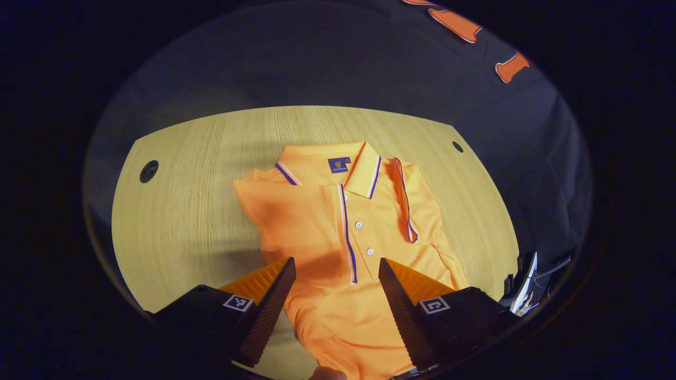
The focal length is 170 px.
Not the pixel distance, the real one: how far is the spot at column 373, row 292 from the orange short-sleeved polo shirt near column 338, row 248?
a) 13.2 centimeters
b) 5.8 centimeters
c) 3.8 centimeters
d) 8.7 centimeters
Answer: d
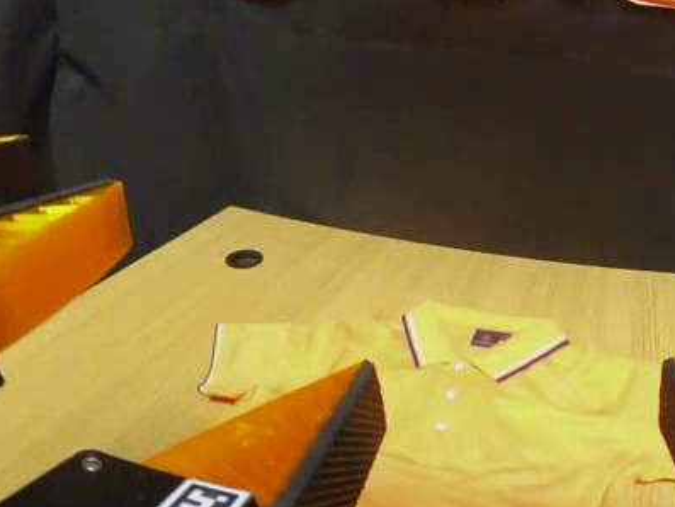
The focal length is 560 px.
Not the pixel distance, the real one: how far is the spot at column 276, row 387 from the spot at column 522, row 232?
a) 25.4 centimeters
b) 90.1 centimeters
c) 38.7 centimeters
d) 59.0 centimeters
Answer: c
